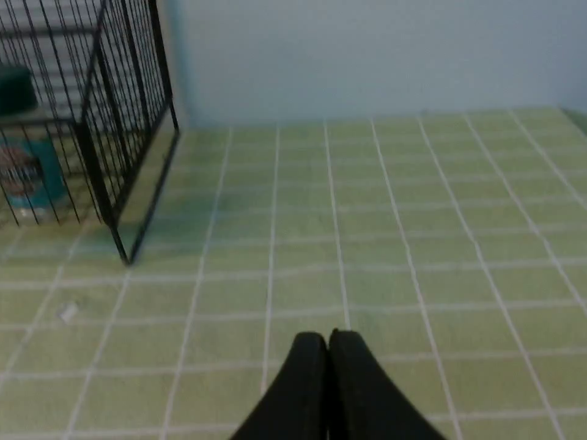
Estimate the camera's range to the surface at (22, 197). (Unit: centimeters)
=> The depth is 42.0 cm.
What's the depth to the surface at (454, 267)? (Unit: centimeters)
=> Estimated at 36.9 cm.
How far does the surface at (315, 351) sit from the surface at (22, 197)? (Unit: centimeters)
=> 37.9 cm
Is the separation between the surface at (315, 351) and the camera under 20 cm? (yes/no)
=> Yes.
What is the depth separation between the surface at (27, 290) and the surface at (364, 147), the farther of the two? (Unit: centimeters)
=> Roughly 14.6 cm.
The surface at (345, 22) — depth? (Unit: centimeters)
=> It's roughly 52.6 cm from the lens.
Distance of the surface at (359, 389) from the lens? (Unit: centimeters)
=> Estimated at 8.8 cm.
